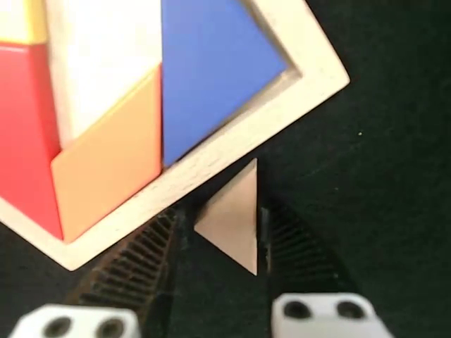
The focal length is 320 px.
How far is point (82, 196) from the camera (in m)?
0.113
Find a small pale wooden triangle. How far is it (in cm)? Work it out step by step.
Position in the image: (226, 223)
Edge pixels: (199, 216), (256, 216)
Size in pixels = 256 − 199 = 57 px
Physical size ≈ 2.0 cm
Distance = focal length × physical size / size in pixels = 320 × 2.0 / 57 = 11.2 cm
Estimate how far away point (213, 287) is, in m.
0.140
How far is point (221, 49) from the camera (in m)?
0.090
